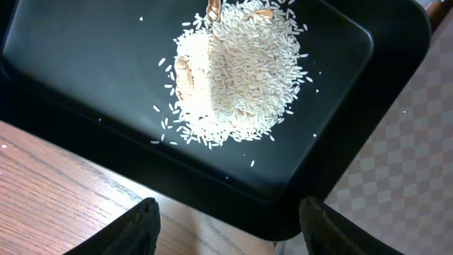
How long is a straight line from the fingertips to the black tray at 83,80? No need to be exact. Answer in a sentence.
I estimate 154mm.
